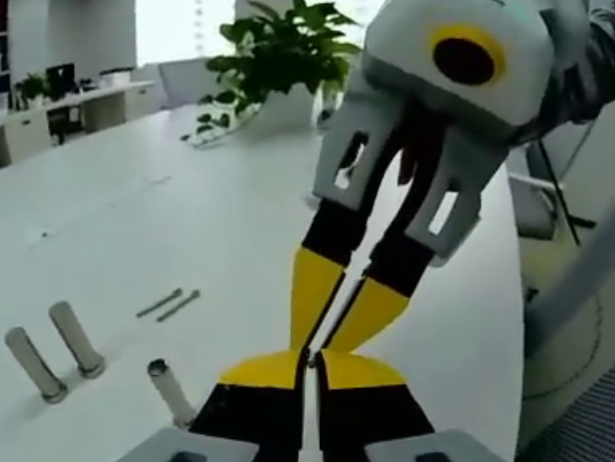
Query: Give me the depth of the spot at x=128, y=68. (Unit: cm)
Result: 322.6 cm, roughly.
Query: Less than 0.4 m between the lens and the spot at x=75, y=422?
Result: Yes.
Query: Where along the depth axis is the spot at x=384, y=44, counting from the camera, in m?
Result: Depth: 0.110 m.
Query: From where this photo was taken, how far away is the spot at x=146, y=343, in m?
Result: Around 0.256 m.
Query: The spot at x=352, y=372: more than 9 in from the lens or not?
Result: No.
